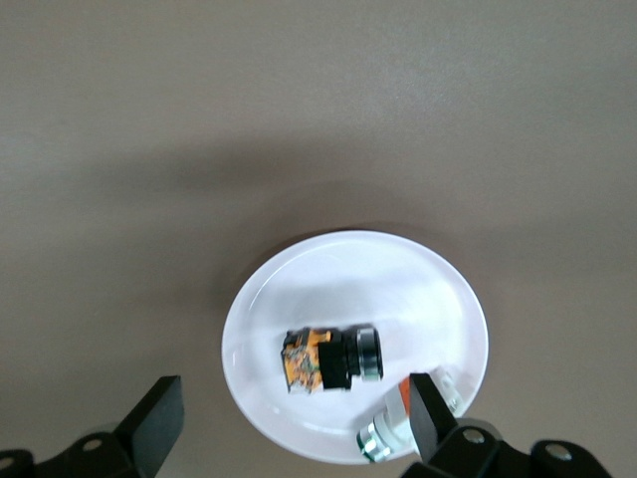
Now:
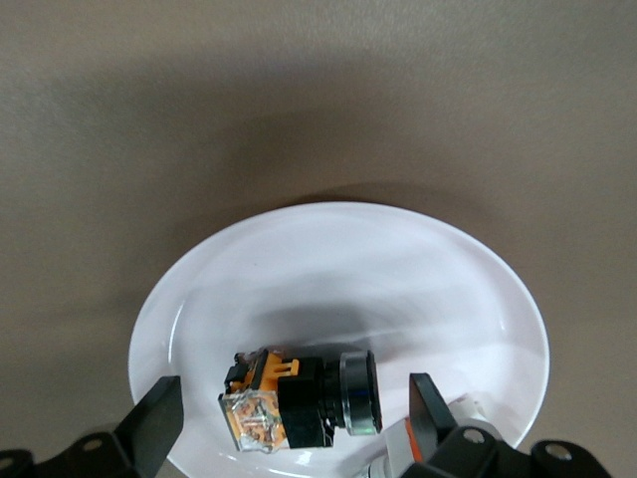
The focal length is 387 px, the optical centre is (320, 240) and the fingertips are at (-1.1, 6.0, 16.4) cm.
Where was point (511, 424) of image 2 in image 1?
[468, 384]
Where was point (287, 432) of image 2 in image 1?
[322, 377]
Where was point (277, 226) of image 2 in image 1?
[318, 246]
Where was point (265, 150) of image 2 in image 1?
[311, 202]
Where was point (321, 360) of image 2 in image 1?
[344, 334]
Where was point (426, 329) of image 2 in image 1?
[412, 316]
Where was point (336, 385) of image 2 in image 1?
[355, 348]
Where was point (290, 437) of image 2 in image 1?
[324, 380]
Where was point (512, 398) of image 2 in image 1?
[468, 366]
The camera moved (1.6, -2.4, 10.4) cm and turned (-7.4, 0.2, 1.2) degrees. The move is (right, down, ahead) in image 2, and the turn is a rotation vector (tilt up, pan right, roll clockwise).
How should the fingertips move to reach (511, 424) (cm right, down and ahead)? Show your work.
In image 1: (468, 384)
Lens distortion: small
With the camera's turn undone = (468, 384) rotated by (7.4, -0.2, -1.2) degrees = (463, 326)
Disparity in y = 326 - 424 = -98 px
Pixels from centre = 326 - 240 = 86 px
Depth = (focal length × move down - pixels from centre × move ahead) / disparity = (387 × (-2.4) - 86 × 10.4) / (-98) = (-928.8 - 894.4) / (-98) = -1823.2 / (-98) = 18.6 cm
Right of the camera ≈ 9.3 cm
Down from the camera ≈ 9.0 cm
Offset = (right, down, depth) - fingertips = (9.3, 9.0, 18.6) - (-1.1, 6.0, 16.4) = (10.4, 3.0, 2.2) cm
Is that point where the fingertips would close? no
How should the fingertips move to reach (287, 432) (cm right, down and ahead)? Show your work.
In image 1: (322, 377)
Lens distortion: small
With the camera's turn undone = (322, 377) rotated by (7.4, -0.2, -1.2) degrees = (323, 323)
Disparity in y = 323 - 432 = -109 px
Pixels from centre = 323 - 240 = 83 px
Depth = (focal length × move down - pixels from centre × move ahead) / disparity = (387 × (-2.4) - 83 × 10.4) / (-109) = (-928.8 - 863.2) / (-109) = -1792 / (-109) = 16.4 cm
Right of the camera = (x - centre x) × depth / focal length = (287 - 320) × 16.4 / 387 = -1.4 cm
Down from the camera = (y - centre y) × depth / focal length = (432 - 240) × 16.4 / 387 = 8.1 cm
Offset = (right, down, depth) - fingertips = (-1.4, 8.1, 16.4) - (-1.1, 6.0, 16.4) = (-0.3, 2.1, 0.0) cm
Is that point where the fingertips would close? no
